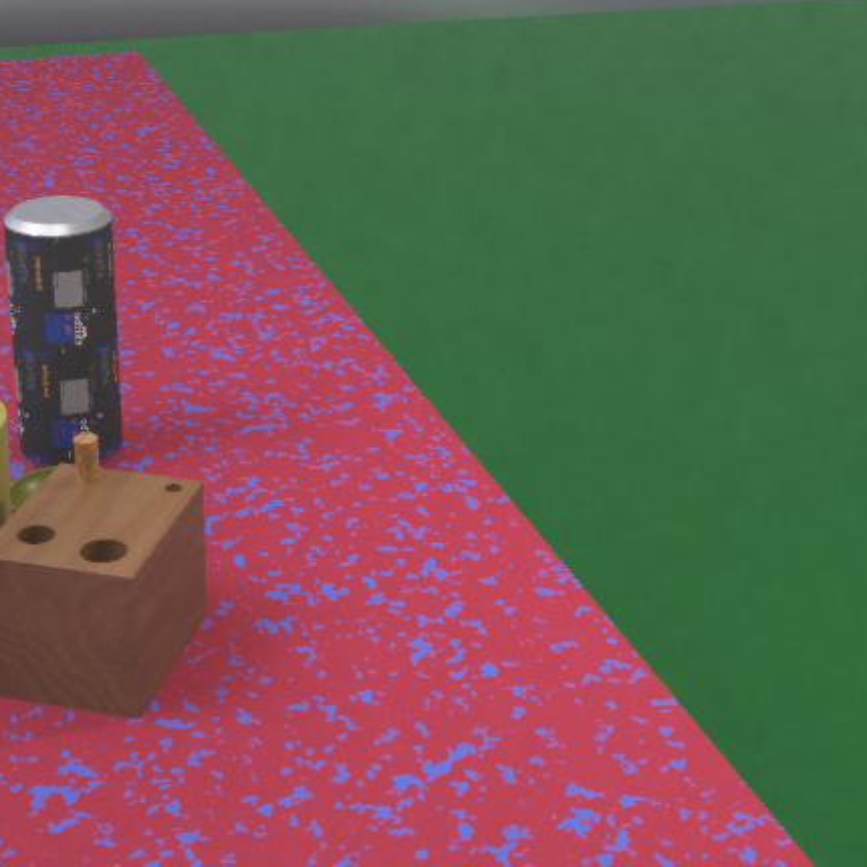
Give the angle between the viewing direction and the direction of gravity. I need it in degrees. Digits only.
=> 64
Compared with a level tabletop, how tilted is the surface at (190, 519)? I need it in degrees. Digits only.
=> 89
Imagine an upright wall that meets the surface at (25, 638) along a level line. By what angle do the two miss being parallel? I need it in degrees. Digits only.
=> 0
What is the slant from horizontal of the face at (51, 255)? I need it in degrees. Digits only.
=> 90
